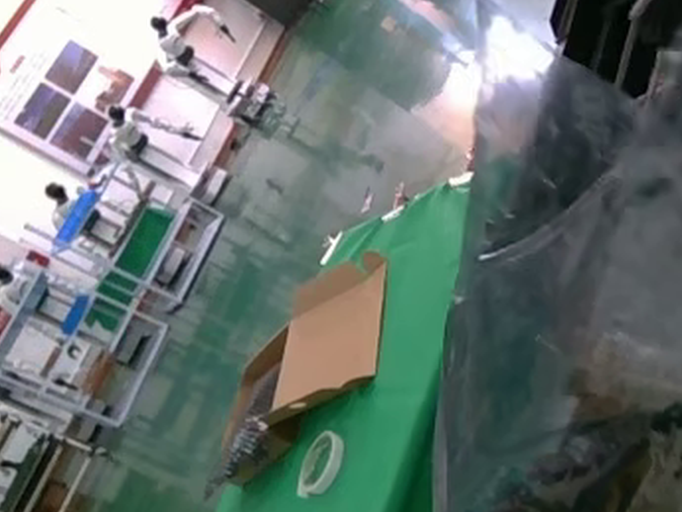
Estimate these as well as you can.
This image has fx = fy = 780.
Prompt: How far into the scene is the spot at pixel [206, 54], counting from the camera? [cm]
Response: 782.2 cm.

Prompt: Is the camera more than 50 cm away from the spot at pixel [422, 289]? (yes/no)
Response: Yes.

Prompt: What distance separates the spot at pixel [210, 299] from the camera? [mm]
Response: 6166 mm.

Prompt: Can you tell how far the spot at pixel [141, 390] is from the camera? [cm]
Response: 668.2 cm.

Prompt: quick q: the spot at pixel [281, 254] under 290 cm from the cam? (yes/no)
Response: No.

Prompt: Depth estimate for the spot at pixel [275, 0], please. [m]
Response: 7.776 m.

